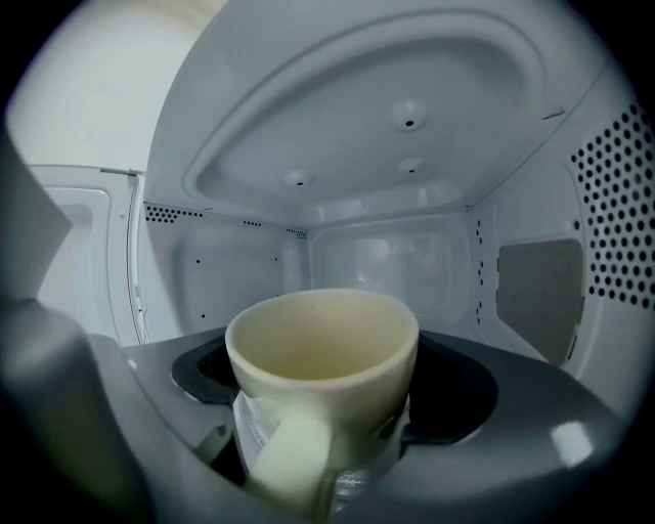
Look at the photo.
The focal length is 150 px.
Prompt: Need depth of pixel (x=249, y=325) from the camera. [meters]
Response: Its depth is about 0.086 meters.

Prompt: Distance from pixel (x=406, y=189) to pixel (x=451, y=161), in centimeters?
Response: Close to 6.9 centimeters.

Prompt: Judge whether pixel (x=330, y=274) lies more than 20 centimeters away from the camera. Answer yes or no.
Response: yes

